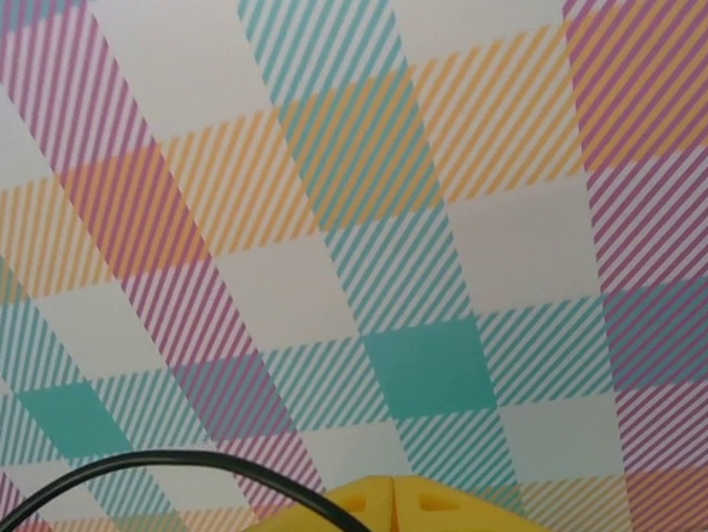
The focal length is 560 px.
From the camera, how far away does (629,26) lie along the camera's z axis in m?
0.30

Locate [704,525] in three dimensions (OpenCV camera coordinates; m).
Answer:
(0.298, 0.221, 0.445)

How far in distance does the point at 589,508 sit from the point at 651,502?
51 millimetres

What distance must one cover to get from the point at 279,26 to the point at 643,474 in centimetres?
42.8

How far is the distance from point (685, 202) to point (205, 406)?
0.40 m

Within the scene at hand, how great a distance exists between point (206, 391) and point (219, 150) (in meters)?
0.22

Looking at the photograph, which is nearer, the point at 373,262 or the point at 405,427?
the point at 373,262

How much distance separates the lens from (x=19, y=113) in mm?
392

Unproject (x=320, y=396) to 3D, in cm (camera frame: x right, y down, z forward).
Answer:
(-2.7, 10.8, 46.0)

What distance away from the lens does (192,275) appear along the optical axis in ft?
1.40

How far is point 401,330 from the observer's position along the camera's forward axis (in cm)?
41.4

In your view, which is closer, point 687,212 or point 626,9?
point 626,9

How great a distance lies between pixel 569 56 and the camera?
0.31m

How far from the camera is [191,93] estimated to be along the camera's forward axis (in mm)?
362

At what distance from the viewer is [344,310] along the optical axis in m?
0.42

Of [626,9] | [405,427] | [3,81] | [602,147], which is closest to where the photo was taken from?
[626,9]

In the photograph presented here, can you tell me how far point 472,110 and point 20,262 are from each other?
14.45 inches

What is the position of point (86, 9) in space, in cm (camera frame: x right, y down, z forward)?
(-16.1, -15.4, 35.1)

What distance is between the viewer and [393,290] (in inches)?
15.74

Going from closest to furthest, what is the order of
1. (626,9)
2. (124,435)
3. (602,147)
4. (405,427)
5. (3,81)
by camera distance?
(626,9), (602,147), (3,81), (405,427), (124,435)

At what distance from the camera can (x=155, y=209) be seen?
0.41 m

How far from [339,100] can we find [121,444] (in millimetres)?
396

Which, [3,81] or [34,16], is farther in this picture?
[3,81]
